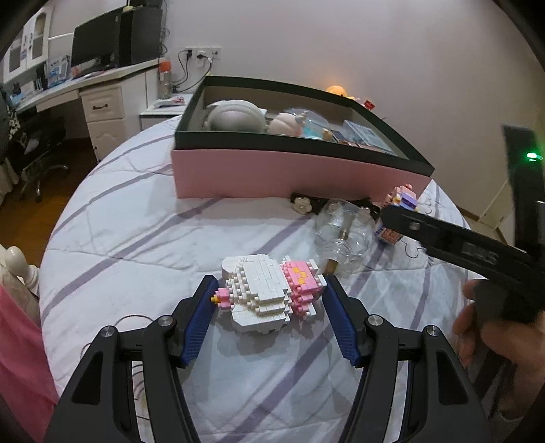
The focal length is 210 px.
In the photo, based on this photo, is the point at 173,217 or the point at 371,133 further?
the point at 371,133

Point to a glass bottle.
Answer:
(341, 239)

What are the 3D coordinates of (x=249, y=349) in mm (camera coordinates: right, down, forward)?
(-12, 68, 97)

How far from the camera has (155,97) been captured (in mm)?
1010

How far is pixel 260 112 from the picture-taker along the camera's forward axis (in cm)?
15.9

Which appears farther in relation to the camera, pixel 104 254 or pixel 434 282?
pixel 434 282

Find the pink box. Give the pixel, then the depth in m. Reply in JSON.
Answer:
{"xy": [289, 174], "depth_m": 0.169}

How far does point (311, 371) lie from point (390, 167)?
188 mm

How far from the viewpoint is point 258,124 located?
0.509ft

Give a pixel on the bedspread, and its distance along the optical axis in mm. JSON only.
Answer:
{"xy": [136, 232], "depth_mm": 129}

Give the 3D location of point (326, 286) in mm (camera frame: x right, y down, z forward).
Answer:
(28, 34, 105)

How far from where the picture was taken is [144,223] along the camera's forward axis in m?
0.136

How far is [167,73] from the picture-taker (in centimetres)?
95.5

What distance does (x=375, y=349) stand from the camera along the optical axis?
58 millimetres

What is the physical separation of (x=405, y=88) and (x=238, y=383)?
172.4cm

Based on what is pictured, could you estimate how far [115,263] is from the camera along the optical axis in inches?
4.31

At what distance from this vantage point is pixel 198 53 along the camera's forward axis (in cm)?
96.2

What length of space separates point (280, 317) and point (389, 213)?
0.358ft

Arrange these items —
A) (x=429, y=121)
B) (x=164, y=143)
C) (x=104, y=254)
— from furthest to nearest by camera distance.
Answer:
1. (x=429, y=121)
2. (x=164, y=143)
3. (x=104, y=254)

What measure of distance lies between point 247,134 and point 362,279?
135 mm
